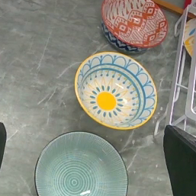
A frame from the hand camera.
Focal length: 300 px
**Question:** From where this photo was taken, how far away is the point at (88, 189)? No need to be exact.
**Answer:** Close to 389 mm.

**Question:** Which one's further back, the teal bowl at (81, 178) or the point at (45, 11)?
**Answer:** The point at (45, 11), I'd say.

**Question:** What's the depth of the point at (77, 124) in this frame? No need to be exact.
**Answer:** It's 440 mm away.

